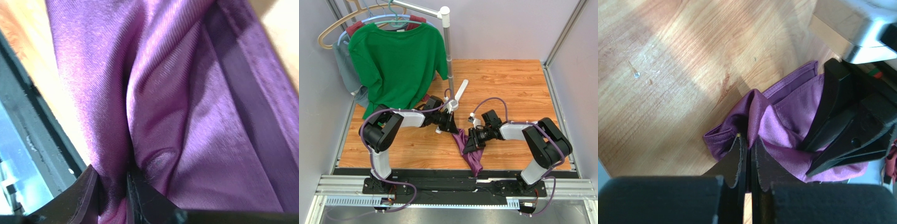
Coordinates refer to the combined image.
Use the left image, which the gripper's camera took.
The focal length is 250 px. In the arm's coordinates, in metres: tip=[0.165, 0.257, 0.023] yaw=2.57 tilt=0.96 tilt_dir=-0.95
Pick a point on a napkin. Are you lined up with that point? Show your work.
Napkin: at (170, 88)
Spot straight below the gripper: (131, 158)
Offset right in the image ≈ 0.032 m
Offset up in the image ≈ 0.059 m
Image right, in the arm's axes = (cos(yaw), sin(yaw)) = (cos(2.57), sin(2.57)) = (-0.841, 0.541)
Image up, in the arm's axes = (-sin(yaw), cos(yaw)) = (-0.541, -0.841)
Move = offset right × image right + offset up × image up = 0.032 × (-0.841, 0.541) + 0.059 × (-0.541, -0.841) = (-0.059, -0.032) m
Target = tip + move = (0.165, 0.257) + (-0.059, -0.032) = (0.106, 0.225) m
Length of the move = √((-0.059)² + (-0.032)²) = 0.067 m
Lined up (within 0.02 m)? 0.067 ≥ 0.02, so no
